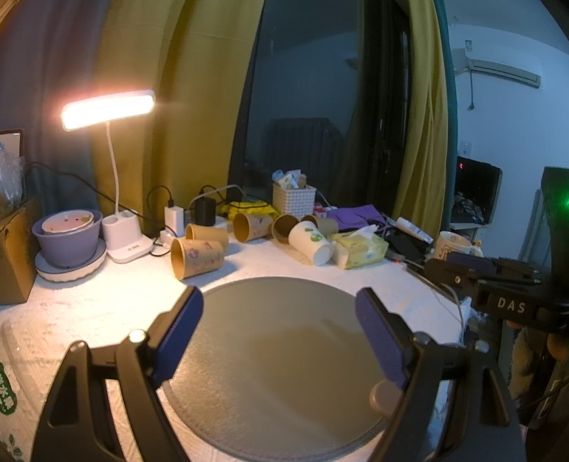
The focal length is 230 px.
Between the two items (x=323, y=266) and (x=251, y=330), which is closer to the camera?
(x=251, y=330)

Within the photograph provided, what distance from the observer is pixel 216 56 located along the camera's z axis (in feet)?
1.301

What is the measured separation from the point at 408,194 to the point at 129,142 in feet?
3.931

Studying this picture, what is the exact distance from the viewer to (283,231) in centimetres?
59.1

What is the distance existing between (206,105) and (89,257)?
0.413m

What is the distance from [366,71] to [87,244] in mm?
1436

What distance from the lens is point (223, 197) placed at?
0.611 metres

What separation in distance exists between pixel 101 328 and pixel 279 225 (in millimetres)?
453

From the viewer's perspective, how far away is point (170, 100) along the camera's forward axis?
0.400 metres

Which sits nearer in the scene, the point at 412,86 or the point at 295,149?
the point at 295,149

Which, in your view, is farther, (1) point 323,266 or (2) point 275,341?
(1) point 323,266

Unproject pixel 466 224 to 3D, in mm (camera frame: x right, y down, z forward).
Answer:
(1144, -40, 1120)

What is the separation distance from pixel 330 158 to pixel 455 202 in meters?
1.093

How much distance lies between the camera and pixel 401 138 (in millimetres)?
1034

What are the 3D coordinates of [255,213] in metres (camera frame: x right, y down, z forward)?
(-0.072, -0.042, 0.565)

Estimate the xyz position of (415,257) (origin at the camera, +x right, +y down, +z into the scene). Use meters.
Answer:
(0.325, 0.067, 0.509)

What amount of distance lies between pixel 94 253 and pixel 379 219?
29.86 inches

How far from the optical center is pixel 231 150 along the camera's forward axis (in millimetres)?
556

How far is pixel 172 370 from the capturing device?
0.234 ft

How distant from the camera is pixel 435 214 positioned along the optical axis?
1043 mm

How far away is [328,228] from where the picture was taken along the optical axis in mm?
561

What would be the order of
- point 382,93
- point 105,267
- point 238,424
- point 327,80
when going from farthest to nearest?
point 382,93 → point 327,80 → point 105,267 → point 238,424

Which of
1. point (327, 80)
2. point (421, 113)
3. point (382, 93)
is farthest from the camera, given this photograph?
point (382, 93)
